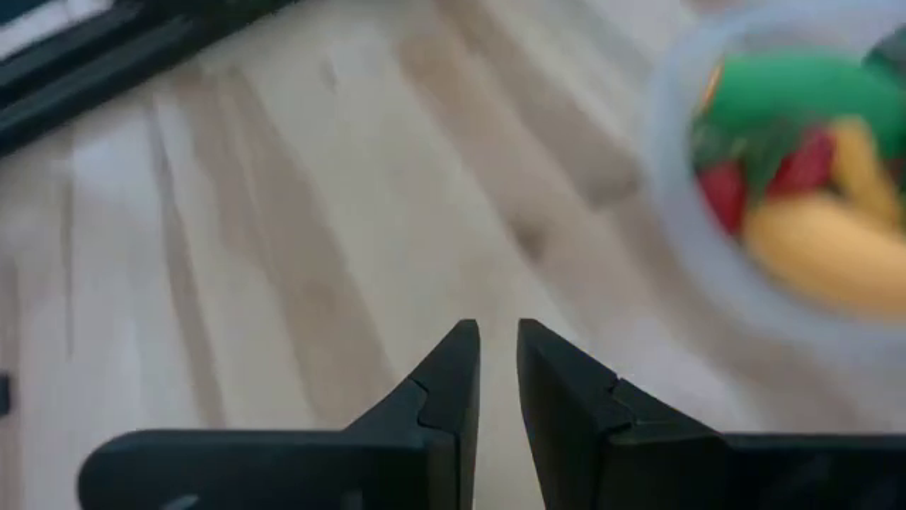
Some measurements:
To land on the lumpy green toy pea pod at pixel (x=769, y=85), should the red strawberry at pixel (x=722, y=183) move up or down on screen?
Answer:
Up
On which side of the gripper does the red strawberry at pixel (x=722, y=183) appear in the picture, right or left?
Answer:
Right
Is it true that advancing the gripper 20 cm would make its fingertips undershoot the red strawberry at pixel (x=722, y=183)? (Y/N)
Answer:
N
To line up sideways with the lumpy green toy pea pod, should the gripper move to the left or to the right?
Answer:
Right
